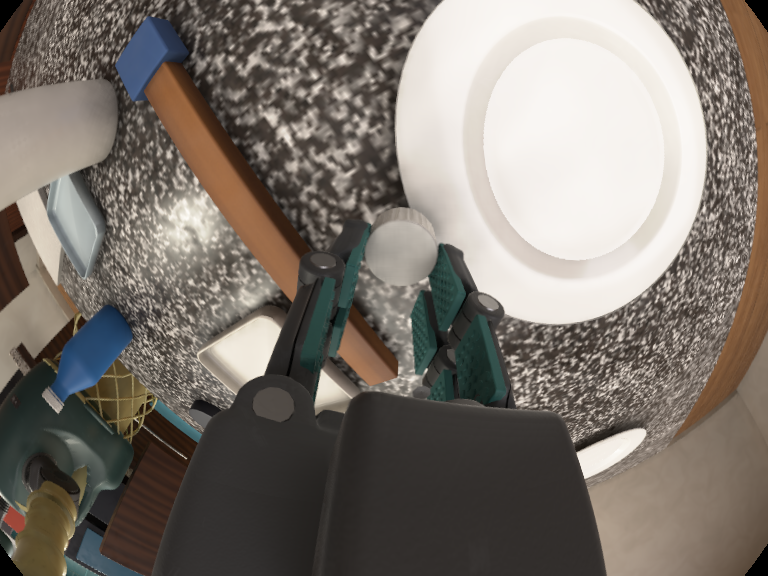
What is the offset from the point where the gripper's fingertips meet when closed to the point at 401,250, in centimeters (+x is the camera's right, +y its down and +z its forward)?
(0.5, -2.0, -0.3)

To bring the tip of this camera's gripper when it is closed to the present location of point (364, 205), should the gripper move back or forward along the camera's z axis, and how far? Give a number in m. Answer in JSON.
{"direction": "forward", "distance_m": 0.037}

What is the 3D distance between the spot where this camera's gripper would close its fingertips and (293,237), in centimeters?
8.5

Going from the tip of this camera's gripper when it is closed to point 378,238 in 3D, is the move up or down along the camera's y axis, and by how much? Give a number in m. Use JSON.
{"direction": "up", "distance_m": 0.025}

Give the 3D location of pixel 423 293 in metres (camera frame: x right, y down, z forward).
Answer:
(0.022, 0.003, 0.152)

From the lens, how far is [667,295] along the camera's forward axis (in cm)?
18.2

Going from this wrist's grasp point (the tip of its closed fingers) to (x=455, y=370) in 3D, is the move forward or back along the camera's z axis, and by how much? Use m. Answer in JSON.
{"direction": "back", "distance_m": 0.027}

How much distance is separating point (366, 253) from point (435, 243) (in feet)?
0.111

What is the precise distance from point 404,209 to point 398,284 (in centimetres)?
3.9

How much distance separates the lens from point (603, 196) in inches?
5.69

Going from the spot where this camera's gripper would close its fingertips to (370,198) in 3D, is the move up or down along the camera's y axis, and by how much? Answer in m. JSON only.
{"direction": "up", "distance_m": 0.059}

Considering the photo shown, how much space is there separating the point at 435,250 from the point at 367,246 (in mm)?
33

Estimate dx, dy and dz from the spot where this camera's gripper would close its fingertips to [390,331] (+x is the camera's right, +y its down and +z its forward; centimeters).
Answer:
(0.1, 3.4, 9.2)

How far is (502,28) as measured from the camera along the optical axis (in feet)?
0.306

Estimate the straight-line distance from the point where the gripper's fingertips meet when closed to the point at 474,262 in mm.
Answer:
66

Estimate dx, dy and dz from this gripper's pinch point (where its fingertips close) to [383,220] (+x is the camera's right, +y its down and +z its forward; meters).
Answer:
(-0.004, -0.035, -0.004)

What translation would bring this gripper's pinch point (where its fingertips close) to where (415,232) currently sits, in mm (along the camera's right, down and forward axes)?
(11, -28, -8)

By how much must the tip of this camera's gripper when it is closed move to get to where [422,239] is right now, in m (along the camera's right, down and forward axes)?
(0.014, -0.025, -0.007)

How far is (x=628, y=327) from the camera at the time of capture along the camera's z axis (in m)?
0.207

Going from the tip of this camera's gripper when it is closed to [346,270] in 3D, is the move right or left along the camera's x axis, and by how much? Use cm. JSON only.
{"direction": "left", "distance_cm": 1.7}
